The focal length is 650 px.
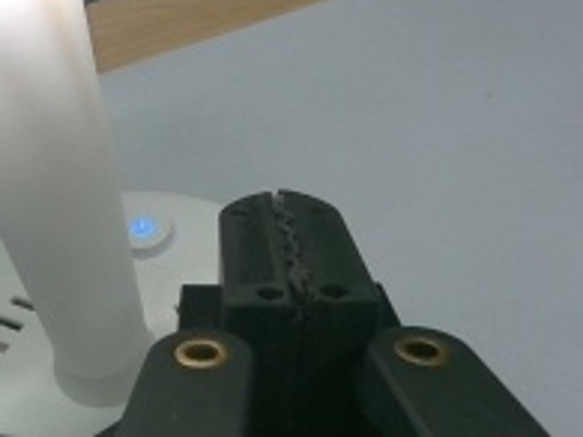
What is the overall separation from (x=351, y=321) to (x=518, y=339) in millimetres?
130

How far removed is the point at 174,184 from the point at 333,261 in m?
0.150

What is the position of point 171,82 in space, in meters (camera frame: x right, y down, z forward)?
(-0.050, -0.057, 0.268)

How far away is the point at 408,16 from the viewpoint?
312 millimetres

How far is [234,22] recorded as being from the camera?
33.0 cm

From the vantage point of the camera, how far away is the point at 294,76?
275 mm

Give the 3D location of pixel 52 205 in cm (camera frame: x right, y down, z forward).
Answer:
(-3.7, -0.2, 9.6)

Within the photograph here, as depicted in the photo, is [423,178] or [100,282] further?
[423,178]

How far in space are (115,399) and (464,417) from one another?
0.094m

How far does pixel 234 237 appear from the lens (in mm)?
90

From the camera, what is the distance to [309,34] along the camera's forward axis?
0.297 metres

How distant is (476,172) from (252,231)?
0.539 ft

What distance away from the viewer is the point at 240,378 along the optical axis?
0.221ft

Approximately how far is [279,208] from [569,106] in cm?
20.7

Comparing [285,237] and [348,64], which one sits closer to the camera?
[285,237]

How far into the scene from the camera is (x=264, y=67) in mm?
278

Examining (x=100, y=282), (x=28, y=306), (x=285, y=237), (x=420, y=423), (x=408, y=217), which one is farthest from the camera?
(x=408, y=217)

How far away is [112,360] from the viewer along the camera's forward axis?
0.131 meters

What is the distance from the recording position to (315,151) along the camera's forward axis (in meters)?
0.243

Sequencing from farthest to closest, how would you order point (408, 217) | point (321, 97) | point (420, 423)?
1. point (321, 97)
2. point (408, 217)
3. point (420, 423)

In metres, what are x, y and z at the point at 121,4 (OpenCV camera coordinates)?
(-0.094, -0.117, 0.347)

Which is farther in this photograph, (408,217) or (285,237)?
(408,217)
